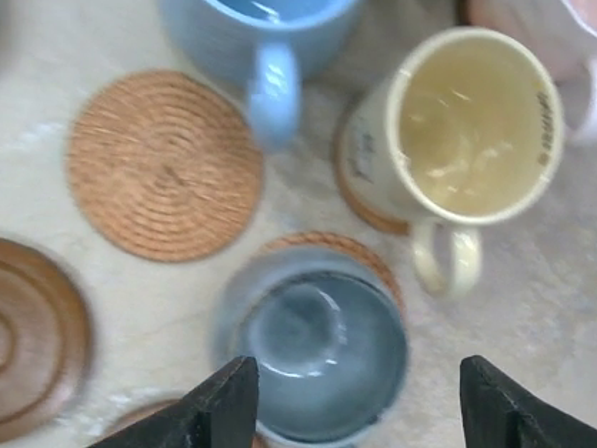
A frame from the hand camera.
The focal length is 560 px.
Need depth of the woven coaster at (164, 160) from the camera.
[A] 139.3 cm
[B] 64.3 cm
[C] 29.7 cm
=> C
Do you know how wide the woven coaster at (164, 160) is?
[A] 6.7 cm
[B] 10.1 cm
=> B
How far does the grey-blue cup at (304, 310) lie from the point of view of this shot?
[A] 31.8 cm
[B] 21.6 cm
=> A
